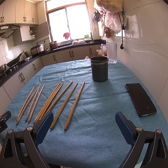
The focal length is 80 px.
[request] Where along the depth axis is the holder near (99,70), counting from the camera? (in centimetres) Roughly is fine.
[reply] 32 cm
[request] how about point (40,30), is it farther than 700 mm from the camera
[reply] Yes
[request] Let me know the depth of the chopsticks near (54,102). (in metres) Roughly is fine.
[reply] 0.27 m
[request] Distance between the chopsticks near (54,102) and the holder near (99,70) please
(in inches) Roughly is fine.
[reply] 9 in
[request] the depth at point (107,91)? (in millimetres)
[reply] 288 mm
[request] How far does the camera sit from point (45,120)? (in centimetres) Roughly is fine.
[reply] 8 cm
